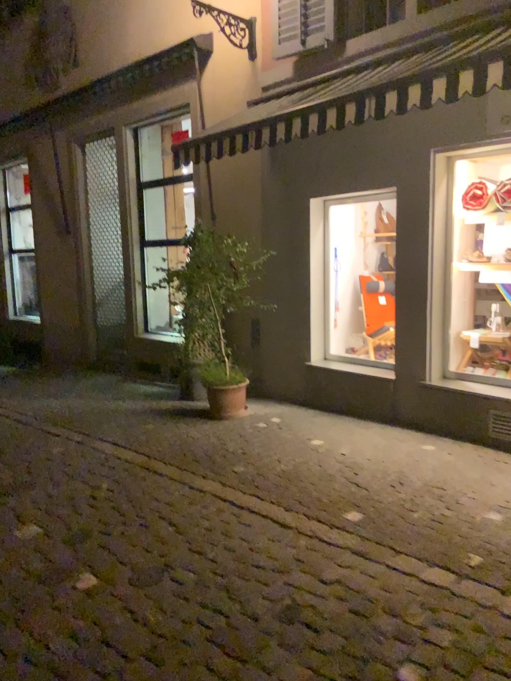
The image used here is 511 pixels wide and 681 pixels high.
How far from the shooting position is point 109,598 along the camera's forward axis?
281 cm

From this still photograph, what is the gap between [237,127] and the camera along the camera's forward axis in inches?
188

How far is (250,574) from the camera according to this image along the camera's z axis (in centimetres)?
300

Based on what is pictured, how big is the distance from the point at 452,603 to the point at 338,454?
6.73 feet

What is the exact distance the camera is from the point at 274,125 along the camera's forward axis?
4422 mm

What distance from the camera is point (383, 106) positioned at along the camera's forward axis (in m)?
3.64

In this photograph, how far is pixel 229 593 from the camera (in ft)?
9.27

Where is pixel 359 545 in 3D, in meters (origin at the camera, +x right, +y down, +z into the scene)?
(0.60, 1.21, 3.23)

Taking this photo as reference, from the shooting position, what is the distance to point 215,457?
4820 millimetres

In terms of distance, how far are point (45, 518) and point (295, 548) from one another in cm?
170

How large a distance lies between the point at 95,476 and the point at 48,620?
191 cm

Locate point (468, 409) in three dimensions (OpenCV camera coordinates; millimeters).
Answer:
(1795, 643, 4754)

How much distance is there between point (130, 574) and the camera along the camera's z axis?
9.98 ft

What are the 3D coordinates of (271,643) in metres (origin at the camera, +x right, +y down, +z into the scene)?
(0.07, 1.32, 2.41)

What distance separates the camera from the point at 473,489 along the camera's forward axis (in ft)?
12.6

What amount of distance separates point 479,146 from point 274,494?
3135 millimetres

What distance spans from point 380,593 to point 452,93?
2751 millimetres

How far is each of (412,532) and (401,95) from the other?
8.75 ft
